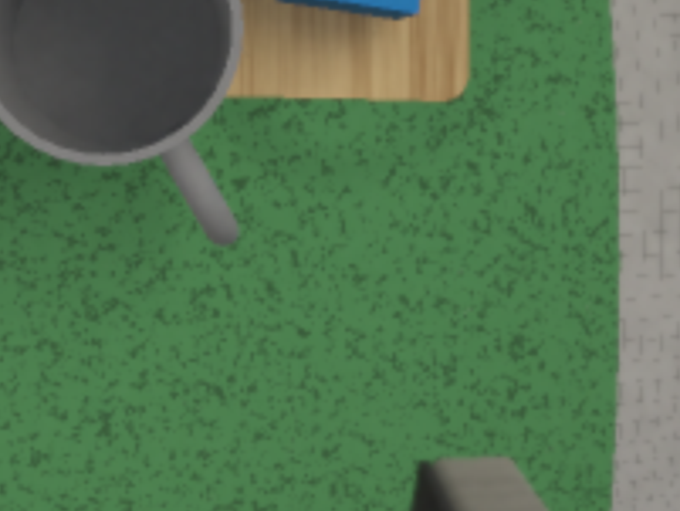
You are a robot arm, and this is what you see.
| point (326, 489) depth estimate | 401 mm |
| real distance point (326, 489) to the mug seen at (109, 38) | 185 mm |
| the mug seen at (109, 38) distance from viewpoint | 359 mm |
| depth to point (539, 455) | 413 mm |
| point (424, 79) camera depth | 383 mm |
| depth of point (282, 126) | 378 mm |
